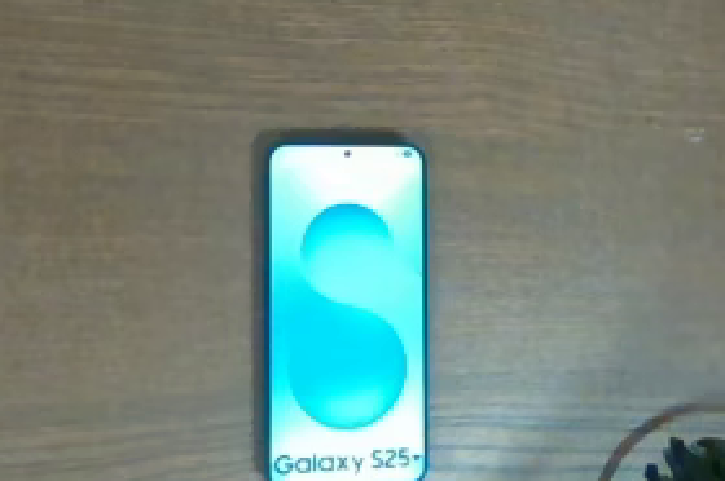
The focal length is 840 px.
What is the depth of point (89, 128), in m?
0.375
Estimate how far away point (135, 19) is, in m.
0.381
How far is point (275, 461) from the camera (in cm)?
37.6
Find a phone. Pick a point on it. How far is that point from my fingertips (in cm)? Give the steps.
Where the fingertips would meet: at (283, 477), depth ~ 9.5 cm
Phone: at (345, 259), depth ~ 38.6 cm
Ahead = object depth - fingertip depth = 38.6 - 9.5 = 29.1 cm
Right of the fingertips ~ 2.5 cm
Down from the fingertips ~ 0.3 cm
Straight-line distance = sqrt(ahead**2 + right**2 + down**2) = sqrt(29.1**2 + 2.5**2 + 0.3**2) = 29.2 cm
